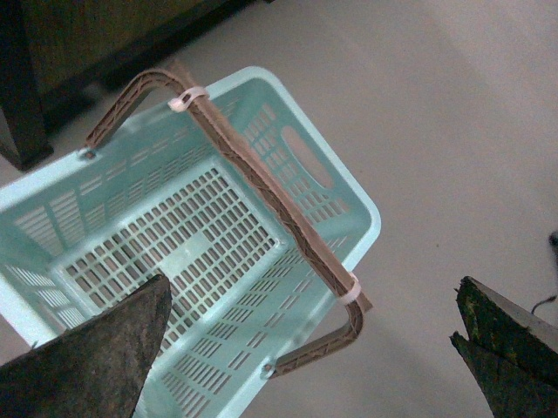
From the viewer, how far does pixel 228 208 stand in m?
0.578

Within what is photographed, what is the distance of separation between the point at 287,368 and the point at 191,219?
0.298 meters

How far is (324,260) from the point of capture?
0.909 feet

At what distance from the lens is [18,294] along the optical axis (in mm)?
263

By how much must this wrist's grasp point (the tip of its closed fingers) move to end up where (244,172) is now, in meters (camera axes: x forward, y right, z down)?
(0.165, -0.035, -0.052)

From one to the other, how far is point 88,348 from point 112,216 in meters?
0.448

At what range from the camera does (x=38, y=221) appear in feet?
1.081

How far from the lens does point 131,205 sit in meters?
0.493

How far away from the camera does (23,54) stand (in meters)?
0.298

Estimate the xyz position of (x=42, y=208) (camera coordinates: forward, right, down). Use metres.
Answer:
(0.316, -0.216, -0.004)

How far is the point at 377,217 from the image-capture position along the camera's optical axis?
0.472m

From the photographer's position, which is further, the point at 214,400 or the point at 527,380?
the point at 214,400

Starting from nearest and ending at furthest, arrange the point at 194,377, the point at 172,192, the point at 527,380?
1. the point at 527,380
2. the point at 194,377
3. the point at 172,192

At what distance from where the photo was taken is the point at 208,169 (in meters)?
0.580

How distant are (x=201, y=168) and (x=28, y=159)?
9.25 inches

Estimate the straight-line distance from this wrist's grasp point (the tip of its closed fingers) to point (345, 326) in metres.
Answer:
0.210

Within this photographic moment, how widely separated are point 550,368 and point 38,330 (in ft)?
1.015

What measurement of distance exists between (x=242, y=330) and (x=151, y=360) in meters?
0.358

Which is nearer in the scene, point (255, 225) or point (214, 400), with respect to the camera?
point (214, 400)

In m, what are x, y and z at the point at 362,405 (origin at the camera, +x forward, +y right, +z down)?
(0.588, 0.143, 0.327)

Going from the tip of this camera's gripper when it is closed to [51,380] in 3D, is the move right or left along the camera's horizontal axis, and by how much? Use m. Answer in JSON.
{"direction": "left", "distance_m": 0.049}

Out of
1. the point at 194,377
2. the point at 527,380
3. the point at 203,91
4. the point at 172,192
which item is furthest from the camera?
the point at 172,192

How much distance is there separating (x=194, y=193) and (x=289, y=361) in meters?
0.326

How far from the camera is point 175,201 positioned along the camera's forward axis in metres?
0.538

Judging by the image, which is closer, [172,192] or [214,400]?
[214,400]

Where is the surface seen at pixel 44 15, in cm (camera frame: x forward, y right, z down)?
(29.4, -20.0, -16.9)

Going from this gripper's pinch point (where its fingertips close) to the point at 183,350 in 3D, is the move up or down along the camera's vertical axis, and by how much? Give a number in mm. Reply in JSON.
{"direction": "down", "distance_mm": 169}
